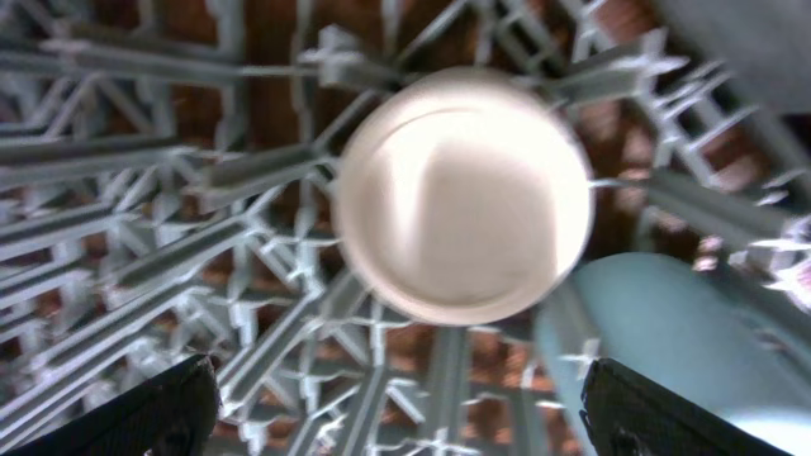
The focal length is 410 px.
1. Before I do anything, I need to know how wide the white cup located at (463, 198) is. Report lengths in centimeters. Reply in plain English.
The white cup located at (463, 198) measures 5.6 cm across.
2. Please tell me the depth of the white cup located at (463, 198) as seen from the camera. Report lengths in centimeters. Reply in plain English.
The white cup located at (463, 198) is at a depth of 8.6 cm.
